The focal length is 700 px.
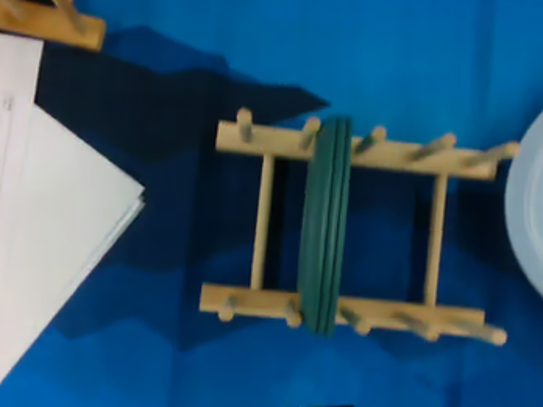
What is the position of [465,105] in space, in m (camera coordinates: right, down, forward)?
(0.148, -0.075, 0.536)

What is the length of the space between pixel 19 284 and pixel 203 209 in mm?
141

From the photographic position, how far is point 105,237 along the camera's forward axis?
0.52m

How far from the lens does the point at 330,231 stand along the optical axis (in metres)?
0.39

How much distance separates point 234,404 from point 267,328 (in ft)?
0.20

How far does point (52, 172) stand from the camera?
0.52 meters

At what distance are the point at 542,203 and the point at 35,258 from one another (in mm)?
375

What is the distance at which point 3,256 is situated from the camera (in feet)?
1.69

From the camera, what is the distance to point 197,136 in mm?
528

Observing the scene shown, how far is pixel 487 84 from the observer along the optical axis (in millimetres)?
537

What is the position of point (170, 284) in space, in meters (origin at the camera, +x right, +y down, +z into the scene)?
(-0.074, 0.060, 0.520)

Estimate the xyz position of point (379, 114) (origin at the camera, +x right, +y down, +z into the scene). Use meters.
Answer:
(0.082, -0.067, 0.533)

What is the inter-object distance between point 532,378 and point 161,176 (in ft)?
1.04

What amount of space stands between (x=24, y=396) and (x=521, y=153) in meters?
0.40

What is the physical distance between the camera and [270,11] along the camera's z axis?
0.54m

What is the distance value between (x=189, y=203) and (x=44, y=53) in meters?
0.15

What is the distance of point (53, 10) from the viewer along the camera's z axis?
1.684 feet

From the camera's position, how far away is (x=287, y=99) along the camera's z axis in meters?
0.53
